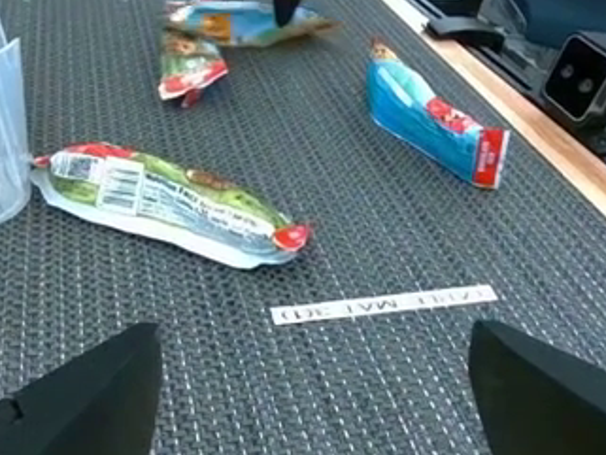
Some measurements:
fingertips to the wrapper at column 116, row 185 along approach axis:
18 cm
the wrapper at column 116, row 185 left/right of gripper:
left
